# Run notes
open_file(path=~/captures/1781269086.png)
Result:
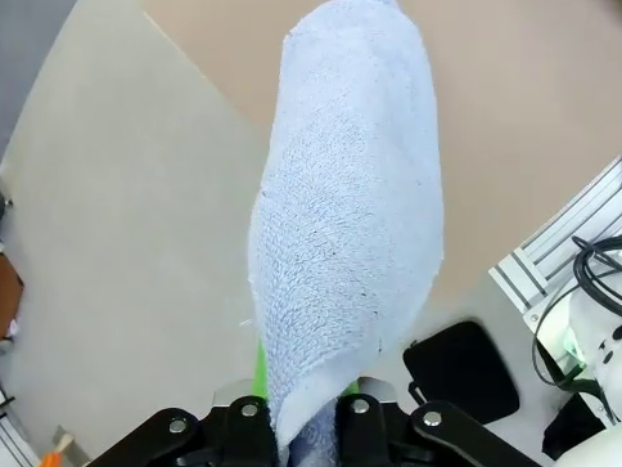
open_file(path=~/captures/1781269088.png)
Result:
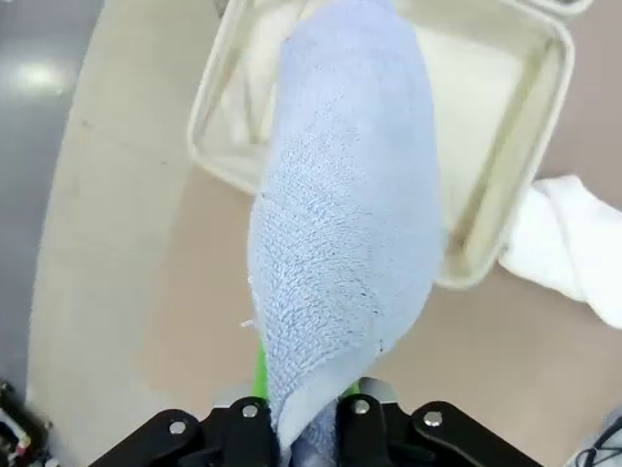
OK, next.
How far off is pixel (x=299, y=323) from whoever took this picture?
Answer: Approximately 119 millimetres.
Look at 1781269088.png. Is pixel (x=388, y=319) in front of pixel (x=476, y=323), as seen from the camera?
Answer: Yep.
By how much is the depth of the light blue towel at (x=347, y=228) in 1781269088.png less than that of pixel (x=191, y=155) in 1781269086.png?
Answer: 1478 millimetres.
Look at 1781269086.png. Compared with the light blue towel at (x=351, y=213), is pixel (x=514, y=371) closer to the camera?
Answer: Nope.
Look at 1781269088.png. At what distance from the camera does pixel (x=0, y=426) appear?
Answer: Approximately 2117 millimetres.
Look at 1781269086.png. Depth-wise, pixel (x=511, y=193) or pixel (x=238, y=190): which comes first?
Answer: Pixel (x=511, y=193).
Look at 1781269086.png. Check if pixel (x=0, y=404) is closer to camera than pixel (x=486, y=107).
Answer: Nope.
